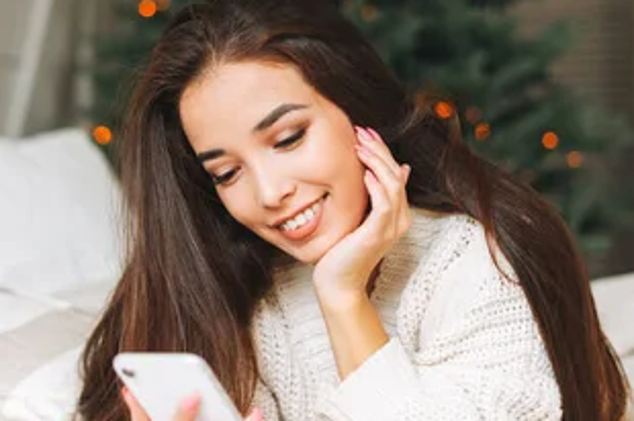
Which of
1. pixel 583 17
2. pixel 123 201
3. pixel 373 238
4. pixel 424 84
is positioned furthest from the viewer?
pixel 583 17

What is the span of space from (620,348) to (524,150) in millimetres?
1500

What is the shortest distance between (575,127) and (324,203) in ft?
6.90

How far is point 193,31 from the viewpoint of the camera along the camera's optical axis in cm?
137

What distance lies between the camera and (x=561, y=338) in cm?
136

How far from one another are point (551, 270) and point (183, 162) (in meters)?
0.40

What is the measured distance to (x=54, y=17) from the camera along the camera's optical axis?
3692mm

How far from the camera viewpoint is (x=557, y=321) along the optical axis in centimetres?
135

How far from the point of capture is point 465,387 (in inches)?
50.5

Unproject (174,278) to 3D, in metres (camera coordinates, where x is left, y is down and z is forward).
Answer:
(0.15, 0.07, 1.44)

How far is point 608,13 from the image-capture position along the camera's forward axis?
447cm

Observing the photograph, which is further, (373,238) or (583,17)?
(583,17)

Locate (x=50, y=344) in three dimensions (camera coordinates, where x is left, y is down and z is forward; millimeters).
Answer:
(315, 158, 1586)

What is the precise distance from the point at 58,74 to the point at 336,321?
8.68 ft

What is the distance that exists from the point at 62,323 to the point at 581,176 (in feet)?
6.59

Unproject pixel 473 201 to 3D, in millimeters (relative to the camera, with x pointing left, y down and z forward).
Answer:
(-161, -10, 1412)

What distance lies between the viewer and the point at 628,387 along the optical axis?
1492mm

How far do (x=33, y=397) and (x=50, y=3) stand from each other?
2.24m

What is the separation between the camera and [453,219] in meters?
1.41

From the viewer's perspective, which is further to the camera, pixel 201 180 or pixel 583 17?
pixel 583 17

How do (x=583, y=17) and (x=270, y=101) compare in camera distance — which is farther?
(x=583, y=17)

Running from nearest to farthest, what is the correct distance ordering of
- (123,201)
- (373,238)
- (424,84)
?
(373,238) < (123,201) < (424,84)

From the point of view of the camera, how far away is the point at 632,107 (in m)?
4.45
